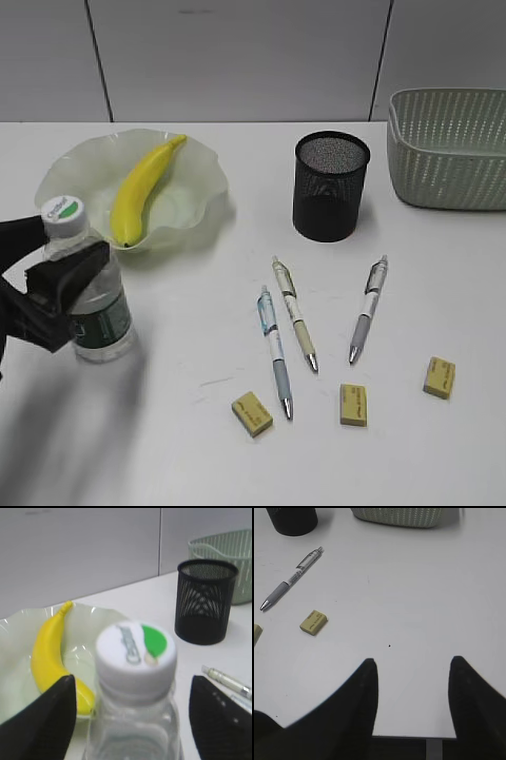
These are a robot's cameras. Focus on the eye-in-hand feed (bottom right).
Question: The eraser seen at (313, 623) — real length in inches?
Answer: 1.3 inches

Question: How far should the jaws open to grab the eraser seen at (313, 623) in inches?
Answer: 0.9 inches

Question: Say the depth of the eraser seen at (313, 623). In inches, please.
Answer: 13.8 inches

